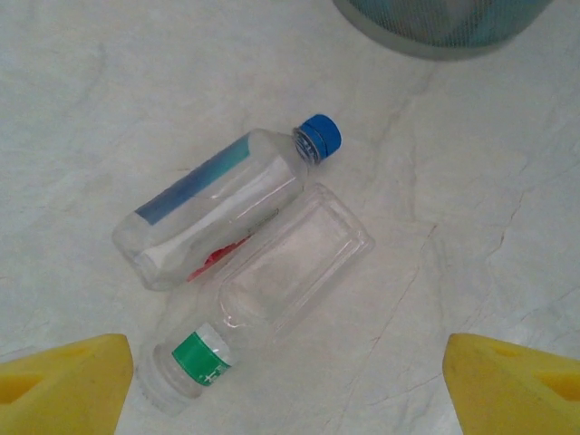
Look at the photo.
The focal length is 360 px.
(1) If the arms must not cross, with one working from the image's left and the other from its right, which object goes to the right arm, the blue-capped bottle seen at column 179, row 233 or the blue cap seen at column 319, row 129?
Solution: The blue cap
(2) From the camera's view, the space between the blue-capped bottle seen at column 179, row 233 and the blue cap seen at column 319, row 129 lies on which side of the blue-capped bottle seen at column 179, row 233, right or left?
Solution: Right
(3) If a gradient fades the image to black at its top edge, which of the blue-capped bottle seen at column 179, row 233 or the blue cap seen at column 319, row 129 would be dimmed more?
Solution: The blue cap
